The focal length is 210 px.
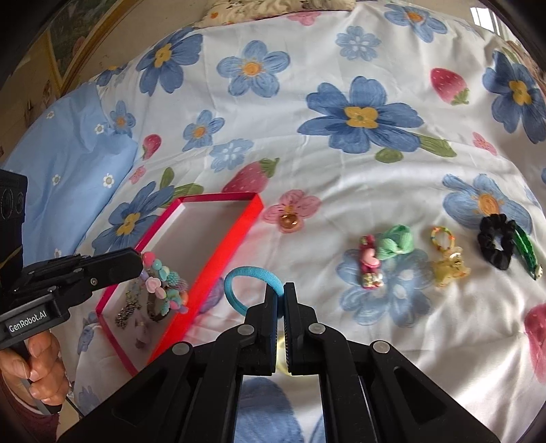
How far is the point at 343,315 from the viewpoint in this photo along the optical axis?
17.7 cm

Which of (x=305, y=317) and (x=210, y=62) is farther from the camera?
(x=210, y=62)

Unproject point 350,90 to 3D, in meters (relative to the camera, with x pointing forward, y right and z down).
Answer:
(0.396, 0.176, -0.343)

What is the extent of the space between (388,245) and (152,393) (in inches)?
8.39

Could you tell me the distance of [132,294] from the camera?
11.07 inches

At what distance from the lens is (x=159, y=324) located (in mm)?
219

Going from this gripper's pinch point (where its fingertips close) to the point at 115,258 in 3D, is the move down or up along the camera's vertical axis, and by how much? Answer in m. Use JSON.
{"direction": "up", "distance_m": 0.020}

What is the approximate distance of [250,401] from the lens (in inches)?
5.21

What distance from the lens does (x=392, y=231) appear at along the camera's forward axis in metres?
0.211

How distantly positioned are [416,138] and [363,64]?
230mm

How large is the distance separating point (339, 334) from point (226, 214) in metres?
0.287

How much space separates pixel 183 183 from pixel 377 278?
17.80 inches

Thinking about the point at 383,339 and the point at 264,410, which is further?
the point at 383,339

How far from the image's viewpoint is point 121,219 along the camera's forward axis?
454 mm

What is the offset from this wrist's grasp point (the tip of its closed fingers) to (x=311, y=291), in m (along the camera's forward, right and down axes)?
(0.075, 0.034, 0.021)

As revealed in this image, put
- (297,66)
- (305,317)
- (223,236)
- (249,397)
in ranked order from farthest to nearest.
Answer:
(297,66) > (223,236) > (249,397) > (305,317)

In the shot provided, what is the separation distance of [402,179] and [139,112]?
2.613 feet

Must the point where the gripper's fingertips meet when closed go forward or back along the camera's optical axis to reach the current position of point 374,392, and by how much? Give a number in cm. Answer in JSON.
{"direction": "back", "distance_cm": 8.0}

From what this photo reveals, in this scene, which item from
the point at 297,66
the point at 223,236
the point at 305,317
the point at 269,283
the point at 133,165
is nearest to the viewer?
the point at 305,317

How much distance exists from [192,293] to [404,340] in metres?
0.212

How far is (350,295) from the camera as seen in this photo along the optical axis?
189 millimetres

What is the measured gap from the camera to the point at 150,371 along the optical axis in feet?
0.165

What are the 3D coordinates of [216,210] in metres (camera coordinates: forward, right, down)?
(0.350, -0.103, -0.041)

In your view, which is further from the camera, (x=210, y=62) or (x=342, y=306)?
(x=210, y=62)

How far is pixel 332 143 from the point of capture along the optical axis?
373 millimetres

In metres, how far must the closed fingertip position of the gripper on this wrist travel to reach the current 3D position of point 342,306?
0.087

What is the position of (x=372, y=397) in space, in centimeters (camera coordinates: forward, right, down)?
(4.8, 3.2, 5.4)
